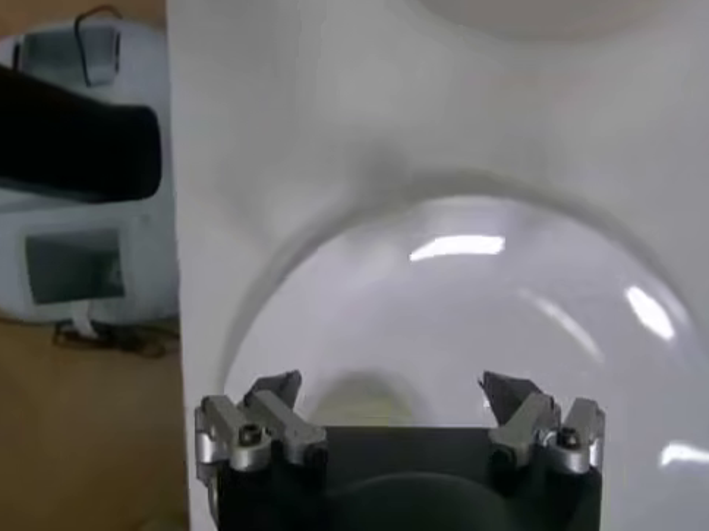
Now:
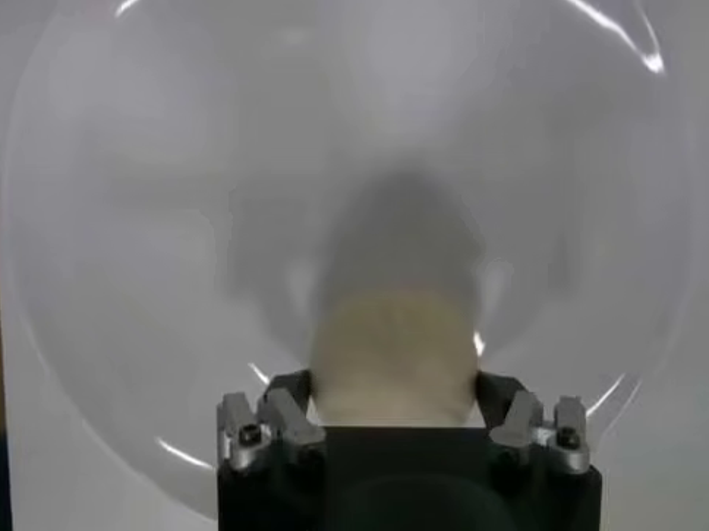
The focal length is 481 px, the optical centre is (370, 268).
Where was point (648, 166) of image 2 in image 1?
[685, 401]
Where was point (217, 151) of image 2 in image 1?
[359, 405]
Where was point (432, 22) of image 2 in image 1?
[514, 304]
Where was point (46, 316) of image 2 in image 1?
out of view
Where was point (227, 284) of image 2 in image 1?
hidden
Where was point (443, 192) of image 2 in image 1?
hidden
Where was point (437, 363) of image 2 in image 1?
out of view
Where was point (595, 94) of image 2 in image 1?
[639, 350]
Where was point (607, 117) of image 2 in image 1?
[650, 366]
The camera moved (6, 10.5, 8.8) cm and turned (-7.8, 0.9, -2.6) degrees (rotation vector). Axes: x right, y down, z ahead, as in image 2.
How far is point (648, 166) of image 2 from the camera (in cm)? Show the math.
Match in image 1: (685, 401)
Lens distortion: small
With the camera's turn undone = (685, 401) rotated by (7.8, -0.9, 2.6) degrees = (661, 345)
Shift in y = 345 − 166 = 179 px
Pixels from centre = 345 − 268 = 77 px
Depth = (focal length × move down − pixels from centre × move ahead) / shift = (481 × 10.5 − 77 × 8.8) / 179 = (5050.5 − 677.6) / 179 = 4372.9 / 179 = 24.4 cm
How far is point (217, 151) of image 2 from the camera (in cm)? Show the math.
Match in image 1: (359, 405)
Lens distortion: small
With the camera's turn undone = (359, 405) rotated by (7.8, -0.9, 2.6) degrees = (347, 336)
Shift in y = 336 − 151 = 185 px
Pixels from centre = 336 − 268 = 68 px
Depth = (focal length × move down − pixels from centre × move ahead) / shift = (481 × 10.5 − 68 × 8.8) / 185 = (5050.5 − 598.4) / 185 = 4452.1 / 185 = 24.1 cm
